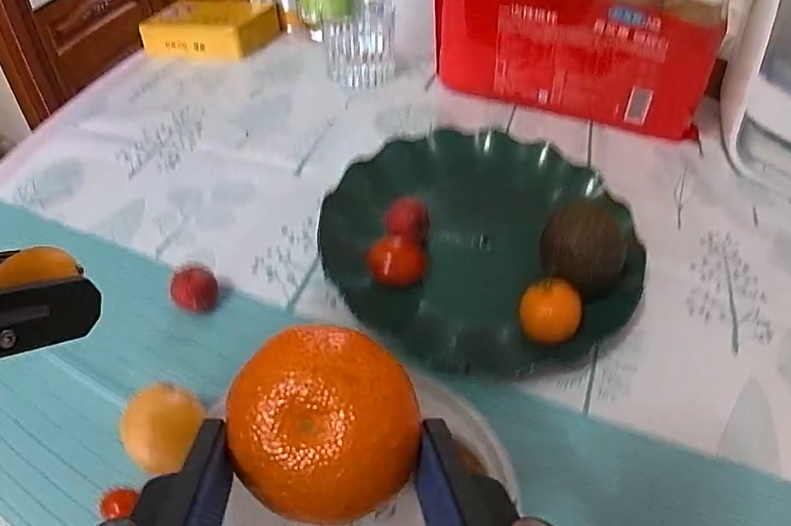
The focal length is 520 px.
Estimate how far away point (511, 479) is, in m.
0.268
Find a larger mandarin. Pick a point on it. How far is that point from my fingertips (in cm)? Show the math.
Where the fingertips would meet: pixel (326, 439), depth: about 12.9 cm
Larger mandarin: pixel (323, 424), depth: about 10.5 cm
Ahead = object depth - fingertip depth = 10.5 - 12.9 = -2.4 cm
Right of the fingertips: about -0.1 cm
Down from the fingertips: about -1.0 cm
Distance = sqrt(ahead^2 + right^2 + down^2) = sqrt((-2.4)^2 + (-0.1)^2 + (-1.0)^2) = 2.6 cm
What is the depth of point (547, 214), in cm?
38.0
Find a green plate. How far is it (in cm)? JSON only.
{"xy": [493, 189], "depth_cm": 40.2}
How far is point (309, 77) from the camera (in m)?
0.566
